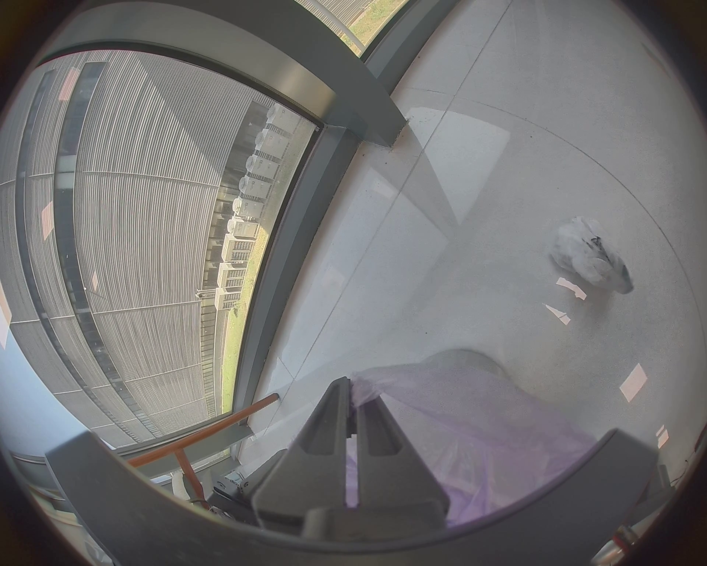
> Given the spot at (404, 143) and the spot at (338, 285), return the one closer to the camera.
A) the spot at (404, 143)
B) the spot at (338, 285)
A)
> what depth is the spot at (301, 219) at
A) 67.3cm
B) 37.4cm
B)
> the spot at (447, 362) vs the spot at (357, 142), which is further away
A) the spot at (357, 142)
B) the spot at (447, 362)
A)
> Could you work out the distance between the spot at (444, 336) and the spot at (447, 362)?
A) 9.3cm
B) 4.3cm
B)
